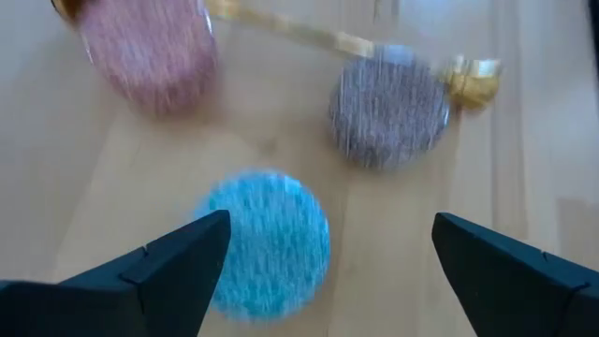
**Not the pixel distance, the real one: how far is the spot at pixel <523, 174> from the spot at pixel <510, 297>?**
16.7 centimetres

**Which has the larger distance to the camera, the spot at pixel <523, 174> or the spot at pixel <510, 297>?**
the spot at pixel <523, 174>

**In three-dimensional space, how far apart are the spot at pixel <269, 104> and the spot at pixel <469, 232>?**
13.7 centimetres

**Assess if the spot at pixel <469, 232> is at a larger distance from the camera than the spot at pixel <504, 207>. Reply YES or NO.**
NO

